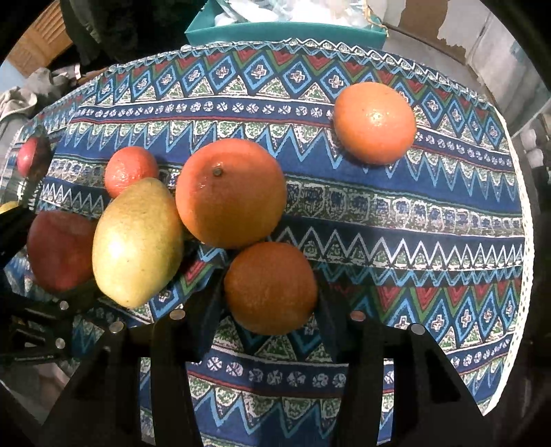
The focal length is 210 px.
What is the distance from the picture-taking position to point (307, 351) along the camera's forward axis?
0.121 metres

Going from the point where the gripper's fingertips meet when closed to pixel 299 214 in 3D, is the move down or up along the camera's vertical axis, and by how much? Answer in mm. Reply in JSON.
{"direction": "up", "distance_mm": 42}

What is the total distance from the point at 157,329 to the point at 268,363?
8.6cm

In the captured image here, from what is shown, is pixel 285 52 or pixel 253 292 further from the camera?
pixel 285 52

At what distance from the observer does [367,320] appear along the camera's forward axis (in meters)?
0.070

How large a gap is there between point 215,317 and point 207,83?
0.204 metres

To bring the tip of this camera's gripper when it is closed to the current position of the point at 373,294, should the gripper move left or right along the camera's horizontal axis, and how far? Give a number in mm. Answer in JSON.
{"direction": "right", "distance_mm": 74}

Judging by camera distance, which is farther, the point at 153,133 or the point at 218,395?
the point at 153,133

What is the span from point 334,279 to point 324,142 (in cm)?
10.6

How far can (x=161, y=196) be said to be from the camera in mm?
117

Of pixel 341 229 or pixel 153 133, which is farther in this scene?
pixel 153 133

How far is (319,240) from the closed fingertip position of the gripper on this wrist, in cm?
4.5

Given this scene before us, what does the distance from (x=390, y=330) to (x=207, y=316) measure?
0.075 meters

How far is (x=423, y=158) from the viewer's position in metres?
0.146

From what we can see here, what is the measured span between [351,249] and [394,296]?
5.0 centimetres

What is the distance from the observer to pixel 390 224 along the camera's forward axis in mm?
140

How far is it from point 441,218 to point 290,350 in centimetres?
15.9

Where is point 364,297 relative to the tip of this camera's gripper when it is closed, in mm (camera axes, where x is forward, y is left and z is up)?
(1, -67, -16)

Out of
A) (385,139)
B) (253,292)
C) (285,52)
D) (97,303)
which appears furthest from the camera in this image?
(285,52)

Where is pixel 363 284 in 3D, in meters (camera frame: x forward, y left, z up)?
(0.133, -0.068, -0.043)

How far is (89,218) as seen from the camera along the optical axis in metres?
0.157

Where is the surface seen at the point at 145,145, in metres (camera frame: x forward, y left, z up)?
(0.172, 0.118, 0.075)

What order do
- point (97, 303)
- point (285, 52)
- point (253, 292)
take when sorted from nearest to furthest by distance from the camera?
point (253, 292), point (97, 303), point (285, 52)

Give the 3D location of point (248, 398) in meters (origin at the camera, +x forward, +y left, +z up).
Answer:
(0.107, 0.012, -0.119)

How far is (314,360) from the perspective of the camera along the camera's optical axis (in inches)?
4.65

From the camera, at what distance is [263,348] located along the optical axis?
0.403 feet

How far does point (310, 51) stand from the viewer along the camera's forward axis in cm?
16.0
